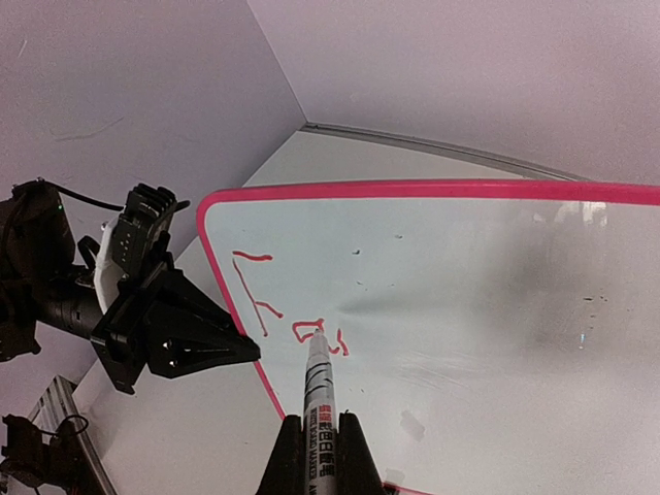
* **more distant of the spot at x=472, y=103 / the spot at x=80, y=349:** spot at x=80, y=349
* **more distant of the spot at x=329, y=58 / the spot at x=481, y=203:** spot at x=329, y=58
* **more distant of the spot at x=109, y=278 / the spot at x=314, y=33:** spot at x=314, y=33
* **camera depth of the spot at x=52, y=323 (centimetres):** 23
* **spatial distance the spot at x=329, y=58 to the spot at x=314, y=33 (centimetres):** 5
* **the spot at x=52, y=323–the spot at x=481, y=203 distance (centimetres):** 31
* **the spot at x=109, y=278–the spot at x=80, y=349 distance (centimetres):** 49
